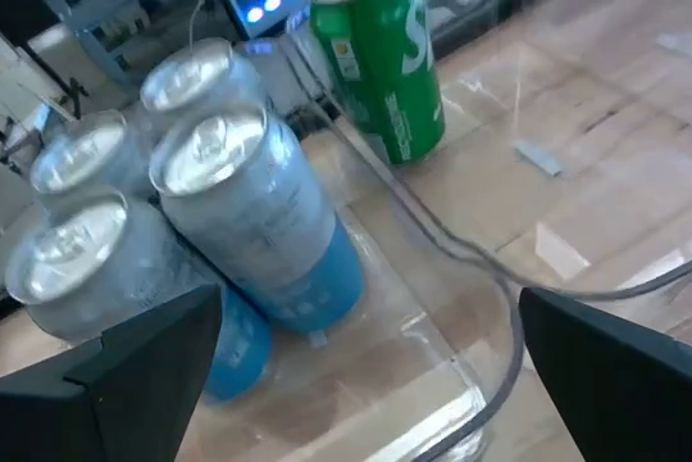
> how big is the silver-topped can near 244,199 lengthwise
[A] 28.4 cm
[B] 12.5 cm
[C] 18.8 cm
B
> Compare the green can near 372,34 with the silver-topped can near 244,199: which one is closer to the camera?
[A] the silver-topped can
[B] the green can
A
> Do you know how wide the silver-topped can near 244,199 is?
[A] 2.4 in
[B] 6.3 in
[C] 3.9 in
A
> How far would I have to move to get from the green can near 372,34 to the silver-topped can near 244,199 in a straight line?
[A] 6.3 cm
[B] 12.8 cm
B
